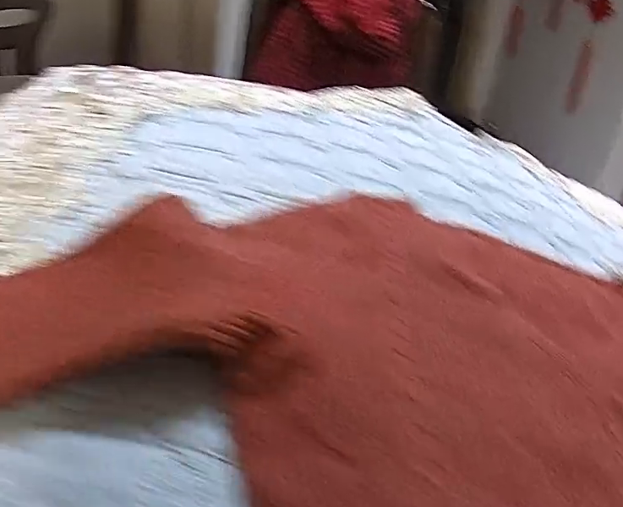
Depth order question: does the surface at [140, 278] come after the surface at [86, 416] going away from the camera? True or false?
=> True.
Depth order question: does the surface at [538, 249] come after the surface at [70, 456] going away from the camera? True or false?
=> True.
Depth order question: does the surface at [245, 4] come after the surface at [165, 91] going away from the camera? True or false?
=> True.
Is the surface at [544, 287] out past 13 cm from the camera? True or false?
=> True.
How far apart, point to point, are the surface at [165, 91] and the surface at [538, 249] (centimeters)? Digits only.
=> 35.5
